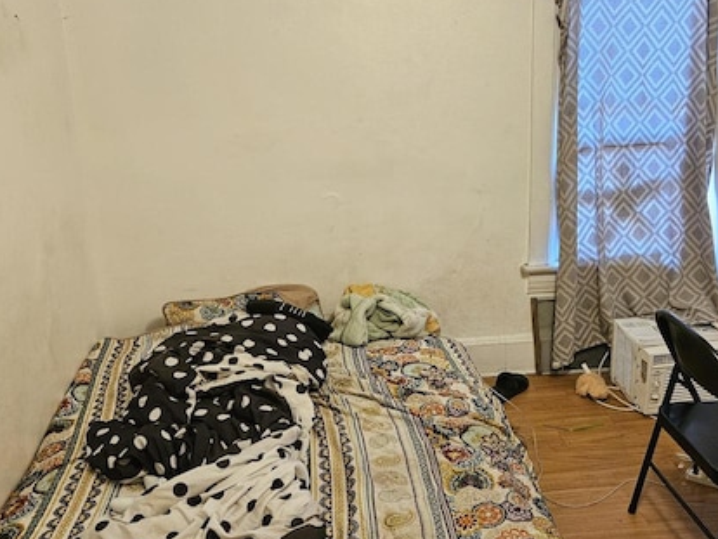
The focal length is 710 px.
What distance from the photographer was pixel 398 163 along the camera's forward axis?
3.12m

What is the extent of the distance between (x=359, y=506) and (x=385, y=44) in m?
1.89

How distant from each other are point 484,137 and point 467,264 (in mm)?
589

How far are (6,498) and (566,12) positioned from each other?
2678 mm

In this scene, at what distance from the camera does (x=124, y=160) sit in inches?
119

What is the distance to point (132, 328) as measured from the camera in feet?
10.7

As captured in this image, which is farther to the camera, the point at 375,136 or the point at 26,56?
the point at 375,136

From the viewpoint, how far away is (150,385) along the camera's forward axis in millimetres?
2358

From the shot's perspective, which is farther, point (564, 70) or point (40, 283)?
point (564, 70)

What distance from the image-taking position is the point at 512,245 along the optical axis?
3245 mm

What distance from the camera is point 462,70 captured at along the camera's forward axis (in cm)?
300

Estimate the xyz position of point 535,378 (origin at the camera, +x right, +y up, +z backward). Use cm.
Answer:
(84, -52, -336)

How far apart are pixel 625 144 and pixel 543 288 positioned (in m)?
0.75

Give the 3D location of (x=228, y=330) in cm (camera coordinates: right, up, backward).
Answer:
(-46, -21, -258)

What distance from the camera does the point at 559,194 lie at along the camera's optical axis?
122 inches

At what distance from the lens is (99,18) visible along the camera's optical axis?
2.86 meters

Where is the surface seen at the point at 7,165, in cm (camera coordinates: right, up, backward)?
(-110, 33, -226)

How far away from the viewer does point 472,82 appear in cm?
302

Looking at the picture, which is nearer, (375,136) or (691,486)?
(691,486)

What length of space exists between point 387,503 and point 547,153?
1.81m

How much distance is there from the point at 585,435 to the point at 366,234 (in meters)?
1.25
